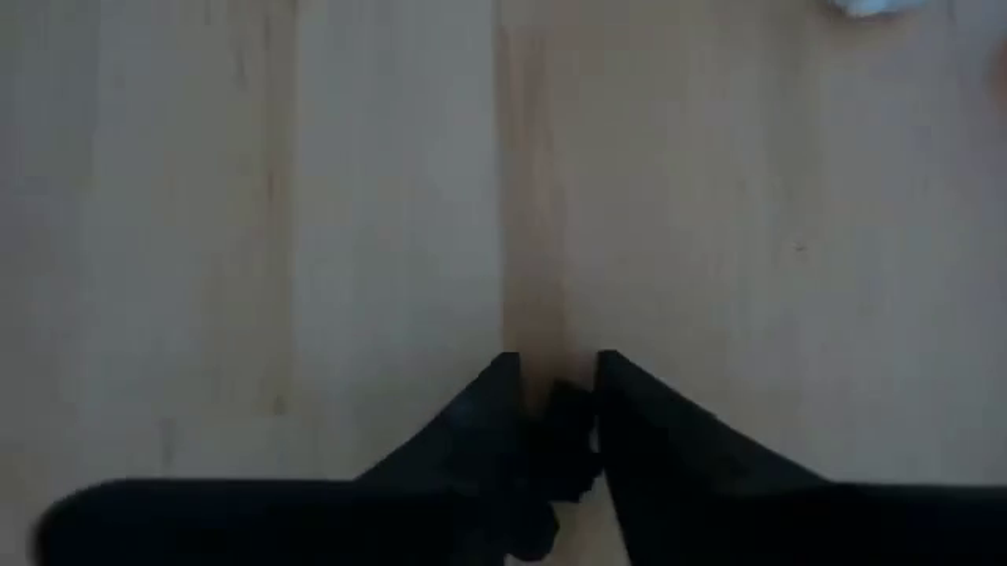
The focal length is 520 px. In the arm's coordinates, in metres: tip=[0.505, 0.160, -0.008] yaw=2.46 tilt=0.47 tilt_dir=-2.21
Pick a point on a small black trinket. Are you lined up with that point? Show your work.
Small black trinket: pixel (565, 412)
Going straight down, the gripper lands at: (556, 372)
Error right in the image ≈ 0.001 m
Error up in the image ≈ -0.007 m
Image right, in the arm's axes = (cos(yaw), sin(yaw)) = (cos(2.46), sin(2.46)) = (-0.777, 0.630)
Image up, in the arm's axes = (-sin(yaw), cos(yaw)) = (-0.630, -0.777)
Move = error right × image right + error up × image up = 0.001 × (-0.777, 0.630) + (-0.007) × (-0.630, -0.777) = (0.004, 0.006) m
Goal = tip + move = (0.505, 0.160) + (0.004, 0.006) = (0.509, 0.166) m
Length of the move = √(0.004² + 0.006²) = 0.007 m
Lined up (within 0.02 m)? 0.007 < 0.02, so yes
